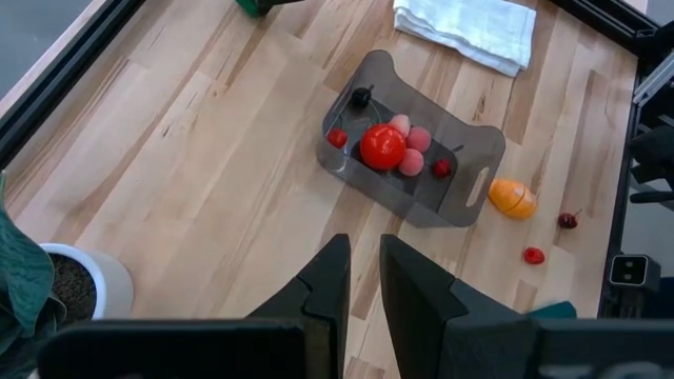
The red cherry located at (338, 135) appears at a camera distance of 42 centimeters.
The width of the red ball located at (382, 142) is 5 centimeters.
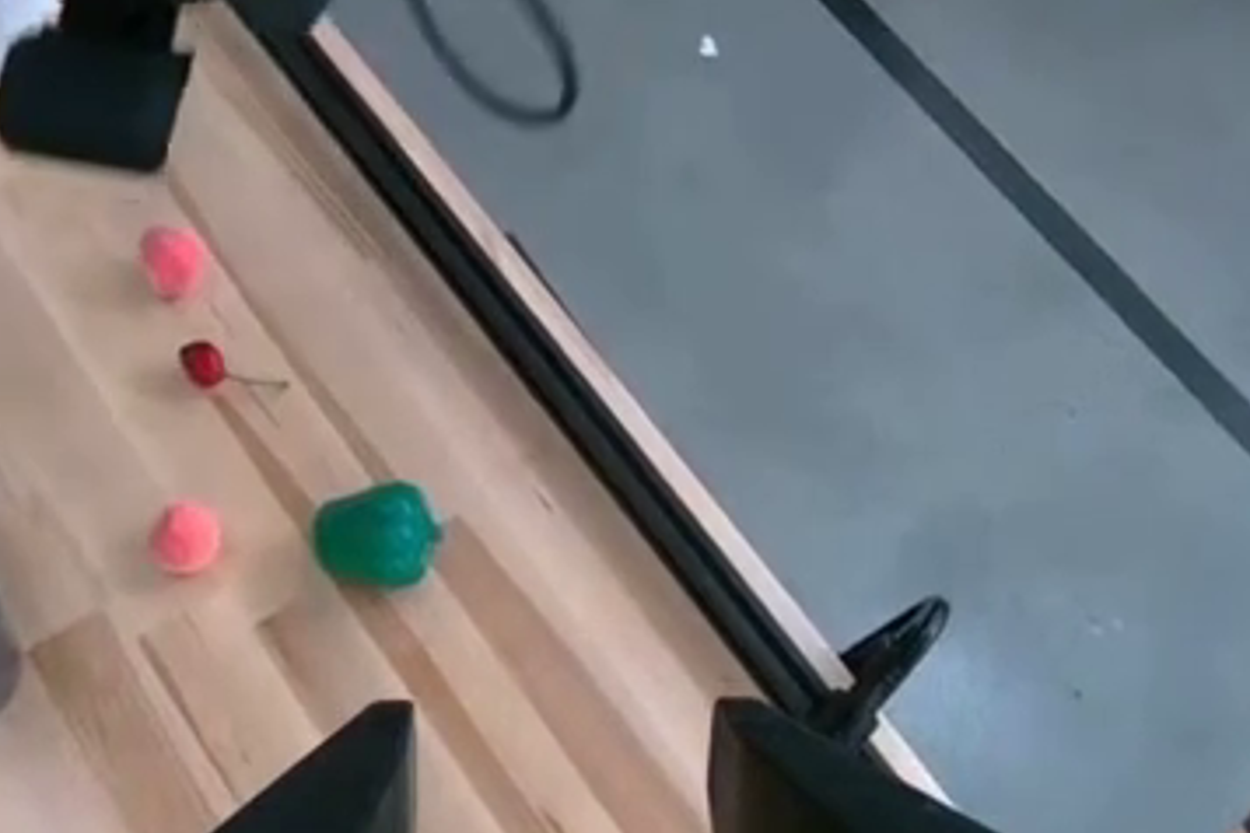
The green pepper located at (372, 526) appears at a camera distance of 51 centimeters.
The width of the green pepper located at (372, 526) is 6 centimeters.
